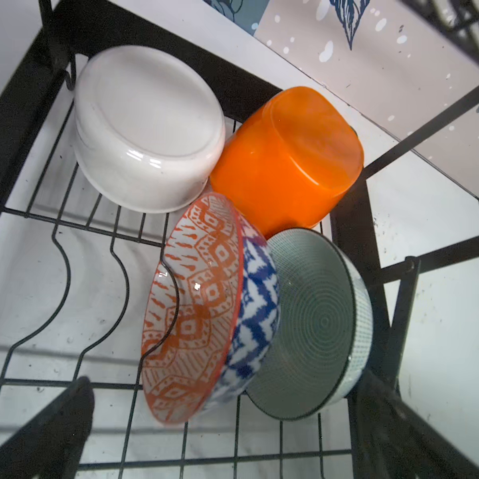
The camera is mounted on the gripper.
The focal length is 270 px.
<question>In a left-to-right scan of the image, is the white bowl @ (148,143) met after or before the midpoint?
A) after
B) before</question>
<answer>B</answer>
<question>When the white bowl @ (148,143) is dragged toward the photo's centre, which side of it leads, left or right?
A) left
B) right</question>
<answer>B</answer>
